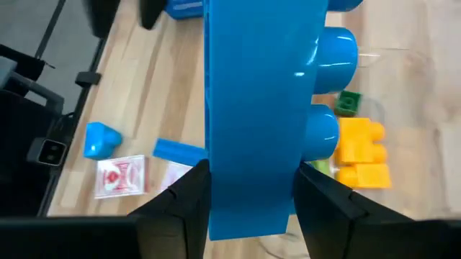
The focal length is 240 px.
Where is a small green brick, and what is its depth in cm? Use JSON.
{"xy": [348, 101], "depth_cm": 35.0}
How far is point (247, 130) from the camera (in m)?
0.088
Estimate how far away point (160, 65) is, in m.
0.479
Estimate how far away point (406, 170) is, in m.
0.329
